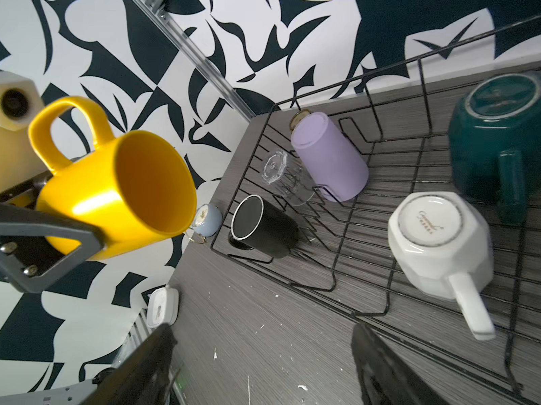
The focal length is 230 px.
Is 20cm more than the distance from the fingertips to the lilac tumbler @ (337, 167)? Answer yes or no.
No.

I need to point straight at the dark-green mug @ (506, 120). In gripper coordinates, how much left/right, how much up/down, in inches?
8.2in right, 2.4in up.

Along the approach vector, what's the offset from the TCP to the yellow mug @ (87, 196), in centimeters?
7.7cm.

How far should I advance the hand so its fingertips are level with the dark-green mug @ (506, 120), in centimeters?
13.8cm.

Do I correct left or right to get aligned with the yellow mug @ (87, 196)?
Left.

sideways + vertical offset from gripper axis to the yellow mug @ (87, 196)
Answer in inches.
4.5in left, 1.0in up.

